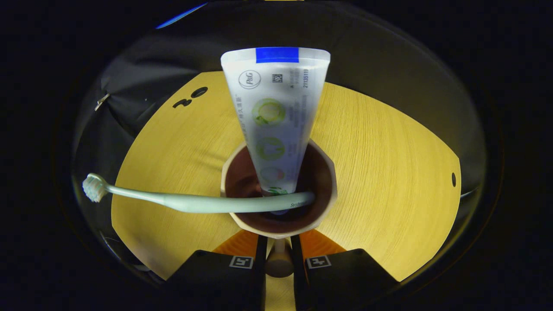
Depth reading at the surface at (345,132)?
The surface at (345,132) sits about 21.2 centimetres away.
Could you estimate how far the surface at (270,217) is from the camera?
Looks like 11.7 centimetres.
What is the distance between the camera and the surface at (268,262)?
Somewhere near 6.7 centimetres.
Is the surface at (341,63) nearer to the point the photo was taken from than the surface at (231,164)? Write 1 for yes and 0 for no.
0
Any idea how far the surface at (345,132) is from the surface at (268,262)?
roughly 22.8 centimetres
